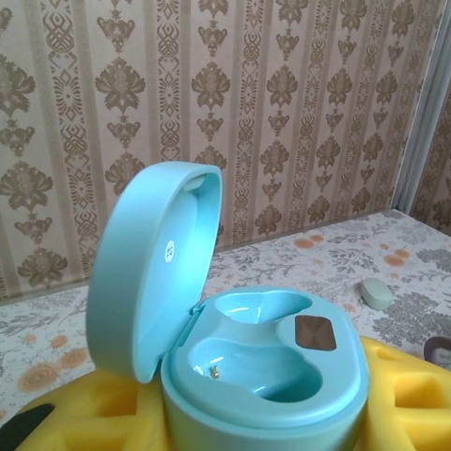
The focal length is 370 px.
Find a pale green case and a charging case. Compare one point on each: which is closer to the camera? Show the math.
Pale green case: pixel (377, 293), depth ≈ 58.5 cm
Charging case: pixel (264, 371), depth ≈ 7.1 cm
Compare the depths: 7.1 < 58.5
Closer to the camera: charging case
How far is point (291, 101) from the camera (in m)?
0.687
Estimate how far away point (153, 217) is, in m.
0.054
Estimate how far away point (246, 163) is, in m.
0.694
